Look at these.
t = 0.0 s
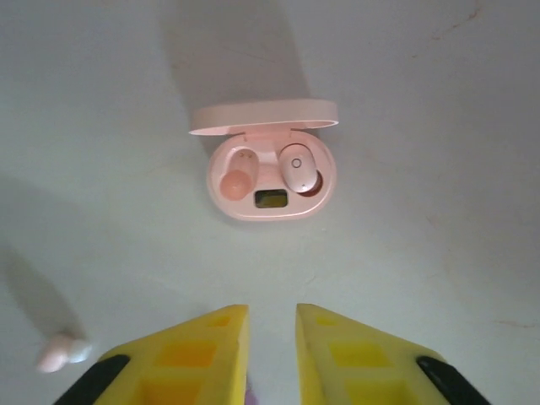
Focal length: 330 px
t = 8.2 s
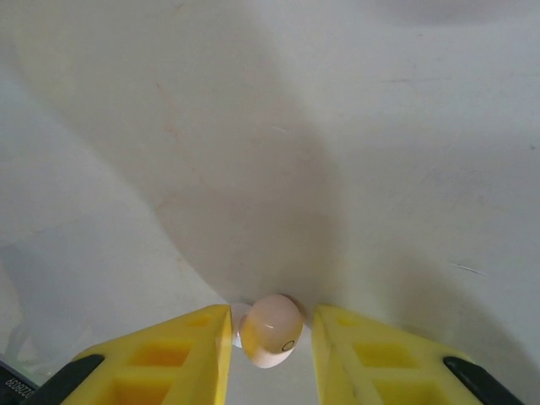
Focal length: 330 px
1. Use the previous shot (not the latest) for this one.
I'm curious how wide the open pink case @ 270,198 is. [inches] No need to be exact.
approx. 2 in
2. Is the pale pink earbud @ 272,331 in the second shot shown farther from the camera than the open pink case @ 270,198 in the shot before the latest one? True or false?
false
